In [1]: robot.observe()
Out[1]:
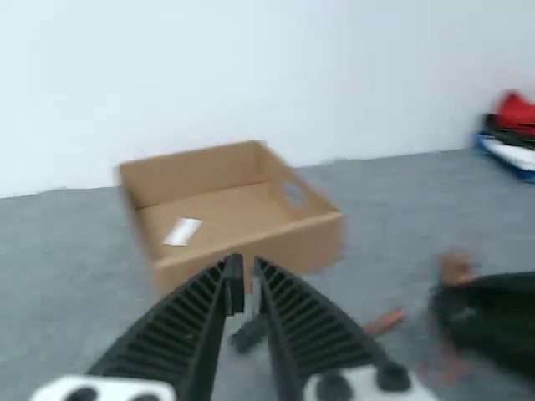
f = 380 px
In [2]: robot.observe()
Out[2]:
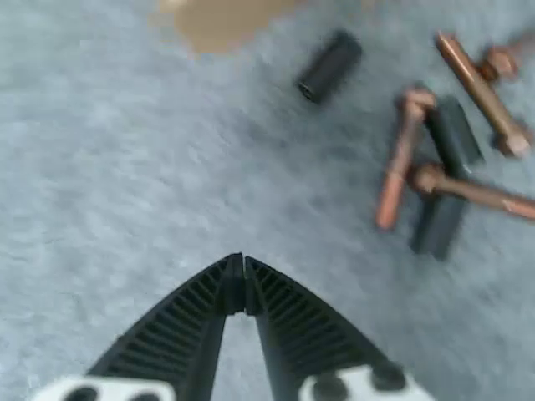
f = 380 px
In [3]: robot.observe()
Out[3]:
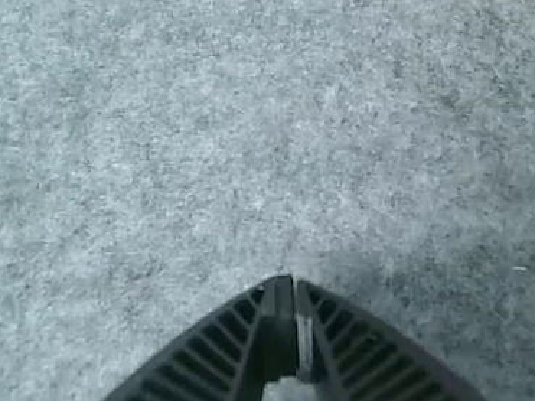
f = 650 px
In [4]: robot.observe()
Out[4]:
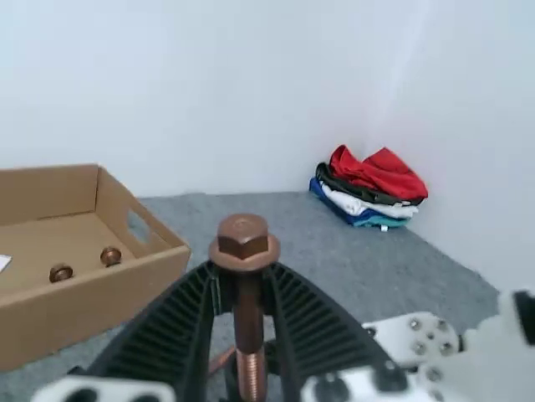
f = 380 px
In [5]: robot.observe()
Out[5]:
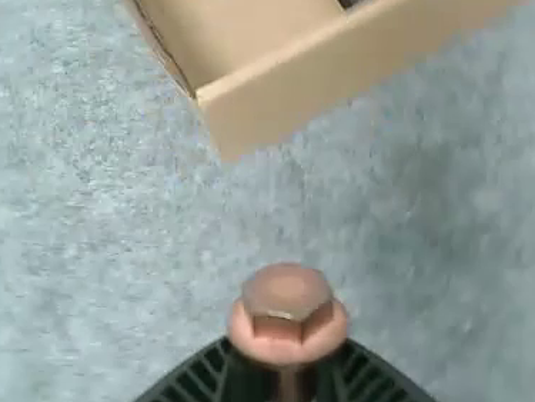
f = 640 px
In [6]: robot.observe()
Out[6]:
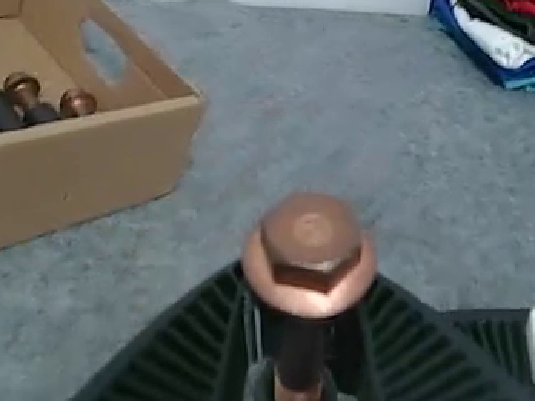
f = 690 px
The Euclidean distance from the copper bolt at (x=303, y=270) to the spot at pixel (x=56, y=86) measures 36.5 centimetres.
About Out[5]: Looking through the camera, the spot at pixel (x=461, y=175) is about 31.3 centimetres away.
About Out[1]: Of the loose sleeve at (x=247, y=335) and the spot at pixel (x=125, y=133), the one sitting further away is the spot at pixel (x=125, y=133).
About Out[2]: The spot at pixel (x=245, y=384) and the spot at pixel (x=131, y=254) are 9.9 centimetres apart.
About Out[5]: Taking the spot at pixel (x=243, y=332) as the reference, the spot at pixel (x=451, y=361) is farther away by 17.1 centimetres.
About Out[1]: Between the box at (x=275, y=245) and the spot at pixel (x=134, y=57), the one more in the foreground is the box at (x=275, y=245).
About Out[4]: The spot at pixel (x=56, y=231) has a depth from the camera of 42.8 centimetres.
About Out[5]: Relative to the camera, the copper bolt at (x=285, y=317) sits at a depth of 11.2 centimetres.
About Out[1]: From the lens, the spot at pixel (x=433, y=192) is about 54.8 centimetres away.
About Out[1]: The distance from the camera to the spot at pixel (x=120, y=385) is 7.3 centimetres.
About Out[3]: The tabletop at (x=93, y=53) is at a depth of 21.4 centimetres.
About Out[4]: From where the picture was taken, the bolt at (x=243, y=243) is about 11.1 centimetres away.
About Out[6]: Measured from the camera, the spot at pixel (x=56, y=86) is 43.7 centimetres away.
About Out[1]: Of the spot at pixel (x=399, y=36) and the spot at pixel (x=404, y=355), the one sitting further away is the spot at pixel (x=399, y=36).
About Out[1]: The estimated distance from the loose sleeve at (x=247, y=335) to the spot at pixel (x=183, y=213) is 20.1 centimetres.
